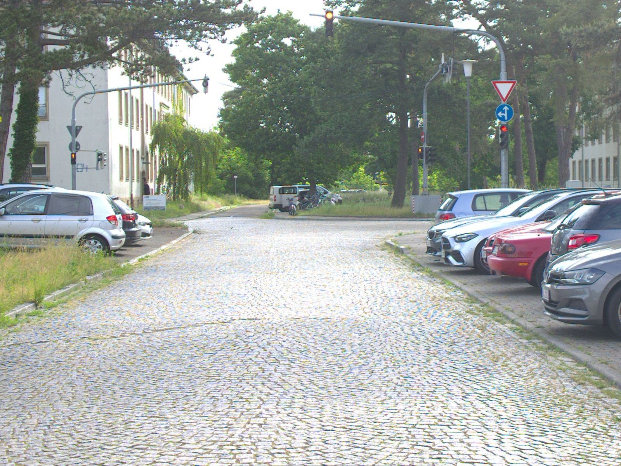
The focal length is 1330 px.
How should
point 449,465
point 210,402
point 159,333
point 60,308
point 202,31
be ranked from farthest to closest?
point 202,31
point 60,308
point 159,333
point 210,402
point 449,465

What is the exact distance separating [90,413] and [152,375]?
1746 mm

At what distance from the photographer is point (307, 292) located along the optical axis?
18909 millimetres

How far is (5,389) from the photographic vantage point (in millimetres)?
10336

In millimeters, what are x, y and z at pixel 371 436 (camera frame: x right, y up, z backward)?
(367, -1217, -8002)

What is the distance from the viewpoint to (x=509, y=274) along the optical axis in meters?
19.2

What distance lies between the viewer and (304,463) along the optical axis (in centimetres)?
729

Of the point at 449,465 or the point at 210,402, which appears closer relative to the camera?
the point at 449,465

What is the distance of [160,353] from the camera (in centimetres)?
1221

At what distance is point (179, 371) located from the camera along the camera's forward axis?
11.0 metres

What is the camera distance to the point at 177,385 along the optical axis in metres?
10.4

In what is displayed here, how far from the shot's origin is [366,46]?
6968cm

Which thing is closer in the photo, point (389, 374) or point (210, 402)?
point (210, 402)

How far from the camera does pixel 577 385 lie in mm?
10758

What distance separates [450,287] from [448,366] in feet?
32.9

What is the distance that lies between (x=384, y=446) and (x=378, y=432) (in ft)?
1.77

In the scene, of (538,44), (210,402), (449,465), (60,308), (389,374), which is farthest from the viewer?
(538,44)

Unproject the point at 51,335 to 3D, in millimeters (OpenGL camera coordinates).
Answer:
(-2773, -1088, -14253)

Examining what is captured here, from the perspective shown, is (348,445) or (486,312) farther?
(486,312)

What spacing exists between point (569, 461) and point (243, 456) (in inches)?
72.2

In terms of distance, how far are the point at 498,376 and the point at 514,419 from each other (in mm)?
2139

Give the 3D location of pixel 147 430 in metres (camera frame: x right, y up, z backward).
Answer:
(-1.02, -1.23, -8.32)

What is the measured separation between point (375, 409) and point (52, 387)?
273 cm
